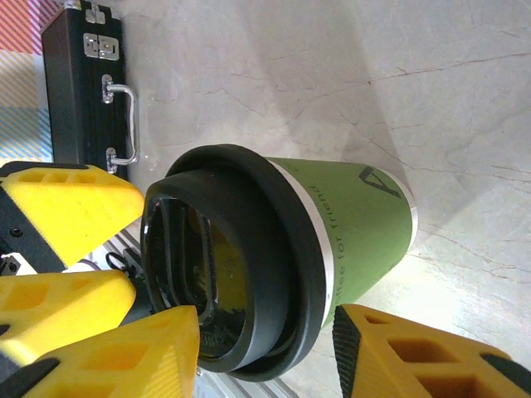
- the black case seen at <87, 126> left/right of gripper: left
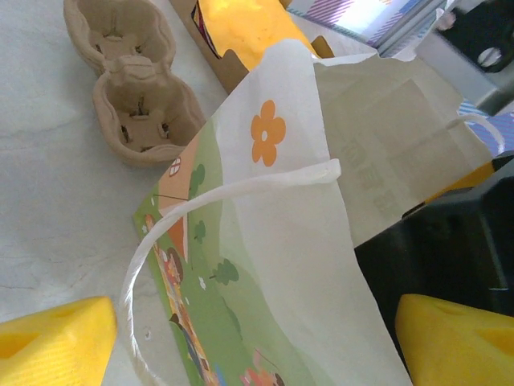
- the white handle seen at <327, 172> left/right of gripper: right
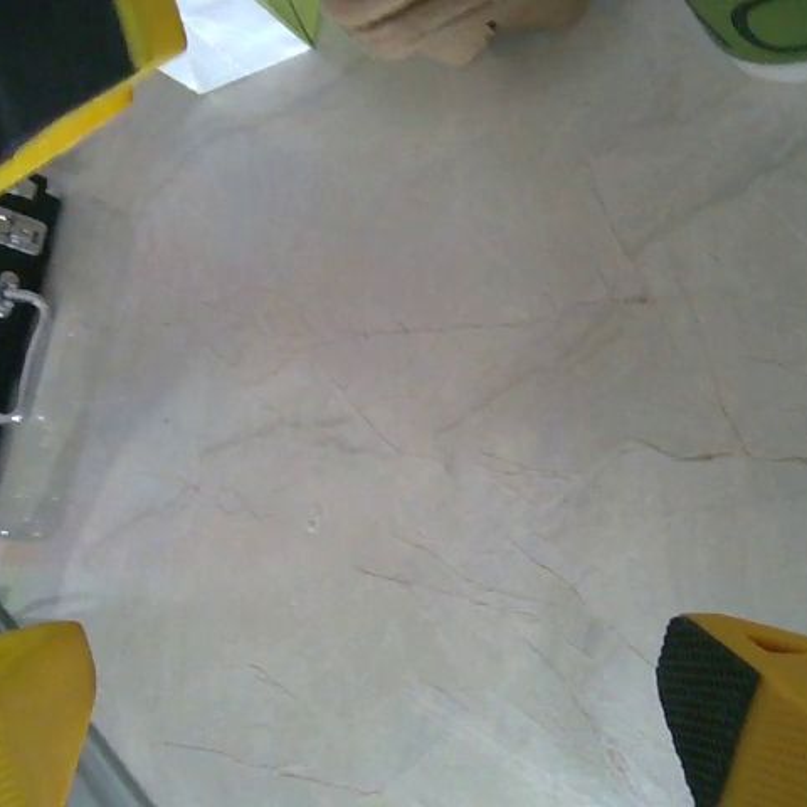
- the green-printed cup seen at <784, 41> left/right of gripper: right
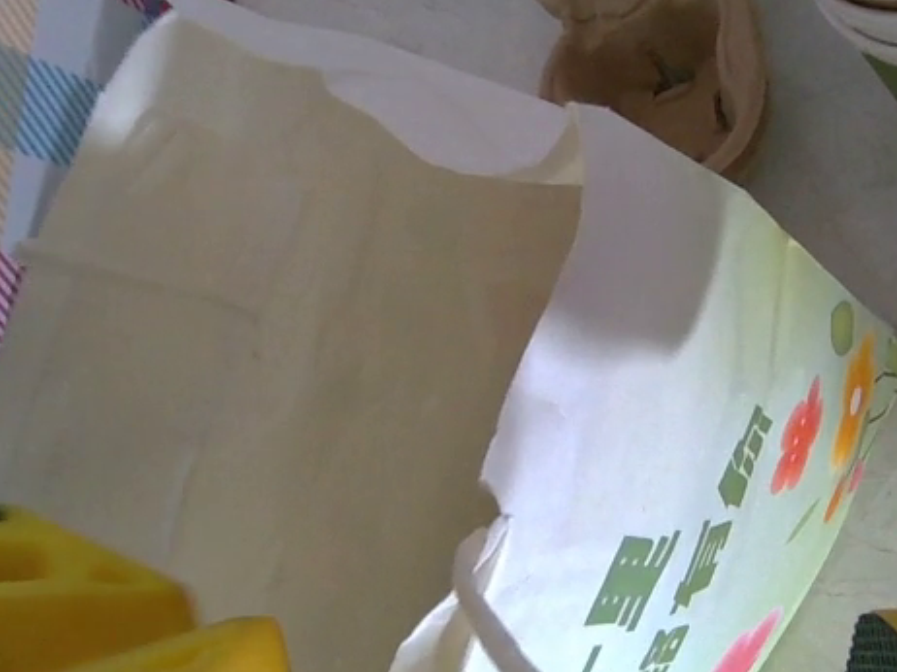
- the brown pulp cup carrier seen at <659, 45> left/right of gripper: right
